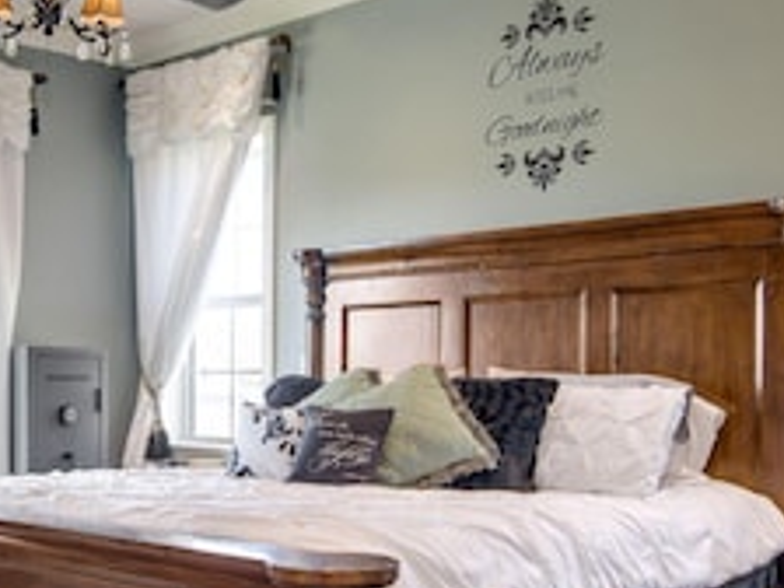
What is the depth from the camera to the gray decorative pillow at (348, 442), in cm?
375.4
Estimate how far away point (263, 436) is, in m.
4.035
